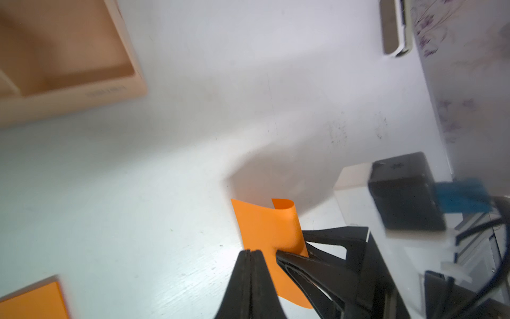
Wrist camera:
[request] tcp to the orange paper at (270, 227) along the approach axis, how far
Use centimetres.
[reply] about 6.8cm
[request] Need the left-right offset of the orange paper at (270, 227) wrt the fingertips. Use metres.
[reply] 0.018m right
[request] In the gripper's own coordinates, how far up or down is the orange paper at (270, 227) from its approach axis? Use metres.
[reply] 0.052m down
